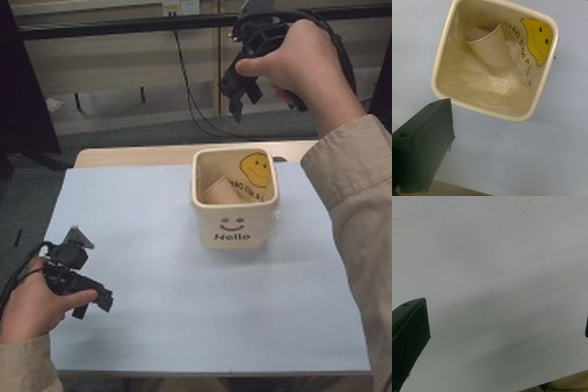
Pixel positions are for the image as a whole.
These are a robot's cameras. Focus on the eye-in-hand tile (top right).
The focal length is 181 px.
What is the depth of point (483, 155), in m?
0.424
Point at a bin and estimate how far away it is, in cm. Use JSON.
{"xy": [462, 79], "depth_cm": 37.1}
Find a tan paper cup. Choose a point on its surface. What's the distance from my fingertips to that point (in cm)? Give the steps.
Where the fingertips would meet: pixel (524, 106), depth ≈ 11.2 cm
Tan paper cup: pixel (490, 48), depth ≈ 33.4 cm
Forward = object depth - fingertip depth = 33.4 - 11.2 = 22.2 cm
Right of the fingertips ≈ -4.6 cm
Down from the fingertips ≈ -9.4 cm
Distance = sqrt(forward^2 + right^2 + down^2) = sqrt(22.2^2 + (-4.6)^2 + (-9.4)^2) = 24.5 cm
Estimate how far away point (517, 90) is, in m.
0.371
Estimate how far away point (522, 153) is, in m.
0.424
